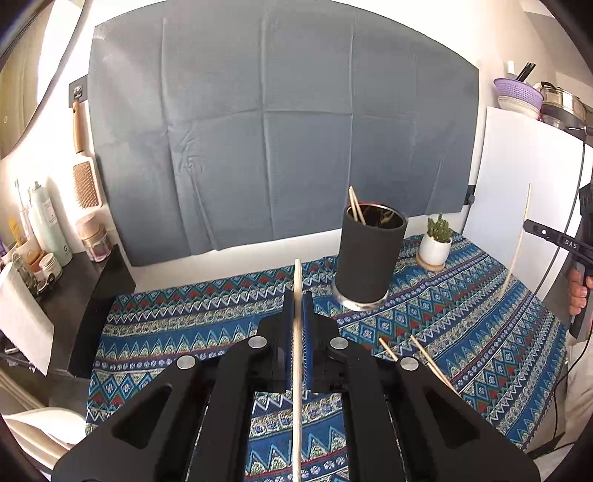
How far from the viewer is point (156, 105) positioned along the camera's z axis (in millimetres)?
328

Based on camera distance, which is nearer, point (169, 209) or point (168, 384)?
point (168, 384)

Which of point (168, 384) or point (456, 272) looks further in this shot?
point (456, 272)

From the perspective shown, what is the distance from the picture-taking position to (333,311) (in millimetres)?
388

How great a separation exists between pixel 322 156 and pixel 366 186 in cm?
15.6

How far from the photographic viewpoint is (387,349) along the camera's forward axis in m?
0.310

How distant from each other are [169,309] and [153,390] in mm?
389

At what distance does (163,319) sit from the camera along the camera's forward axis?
35.4 cm

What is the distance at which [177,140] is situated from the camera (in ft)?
1.252

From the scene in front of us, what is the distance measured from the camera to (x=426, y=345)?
311 mm

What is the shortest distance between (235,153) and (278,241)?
24.6 centimetres

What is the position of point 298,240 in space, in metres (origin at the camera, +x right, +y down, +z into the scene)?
(0.008, -0.004, 0.594)

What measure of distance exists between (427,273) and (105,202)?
2.500 ft

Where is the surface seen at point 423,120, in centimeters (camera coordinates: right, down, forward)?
(36.8, -35.0, 51.6)

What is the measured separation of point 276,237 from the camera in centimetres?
57.1

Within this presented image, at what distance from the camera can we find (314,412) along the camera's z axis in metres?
0.235

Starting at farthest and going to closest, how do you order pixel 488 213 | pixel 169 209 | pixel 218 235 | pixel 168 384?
pixel 488 213 > pixel 218 235 > pixel 169 209 > pixel 168 384

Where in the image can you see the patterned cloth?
[185, 334]
